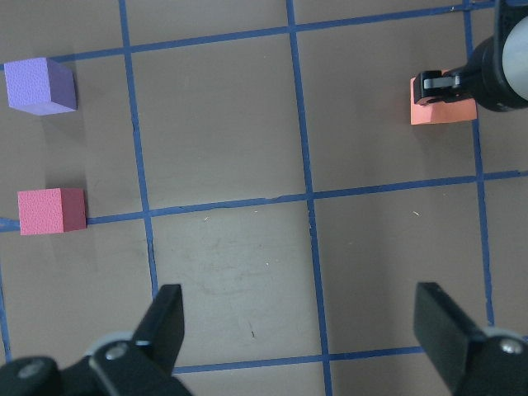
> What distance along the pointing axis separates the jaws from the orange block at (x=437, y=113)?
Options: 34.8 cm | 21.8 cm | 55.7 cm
34.8 cm
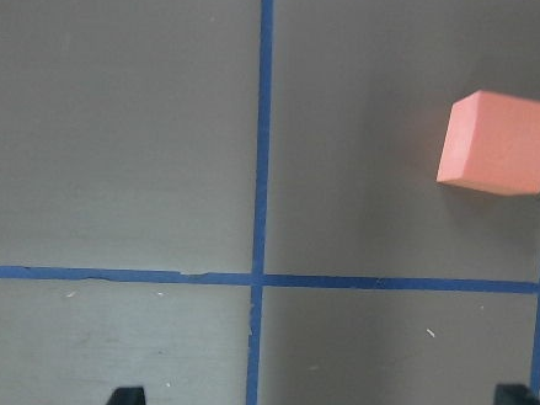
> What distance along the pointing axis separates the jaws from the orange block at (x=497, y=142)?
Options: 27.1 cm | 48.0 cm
27.1 cm
